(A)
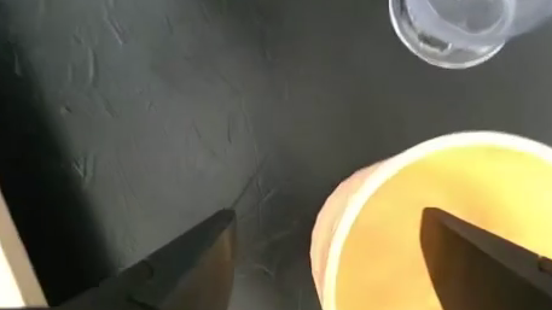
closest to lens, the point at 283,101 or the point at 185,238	The point at 185,238.
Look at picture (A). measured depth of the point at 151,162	192 mm.
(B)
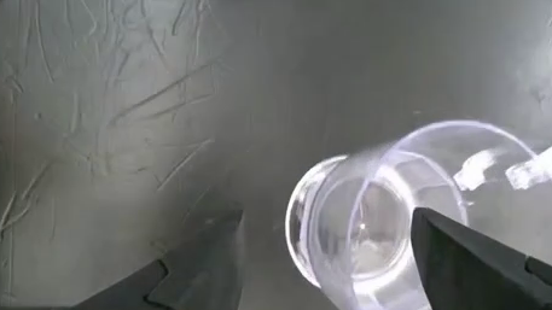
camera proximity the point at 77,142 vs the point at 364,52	The point at 77,142.
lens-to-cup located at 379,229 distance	168 mm.
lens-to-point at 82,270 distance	150 mm.
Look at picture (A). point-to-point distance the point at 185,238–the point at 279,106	118 mm.
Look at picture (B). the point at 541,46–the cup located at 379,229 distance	141 mm.
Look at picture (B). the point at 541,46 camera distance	205 mm.
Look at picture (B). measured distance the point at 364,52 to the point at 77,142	130 mm.
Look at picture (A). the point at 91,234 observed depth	190 mm.
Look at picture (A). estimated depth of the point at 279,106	194 mm.
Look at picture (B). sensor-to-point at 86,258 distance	151 mm.
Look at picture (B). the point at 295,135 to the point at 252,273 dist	61 mm.
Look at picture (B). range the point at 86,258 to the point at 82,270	5 mm.
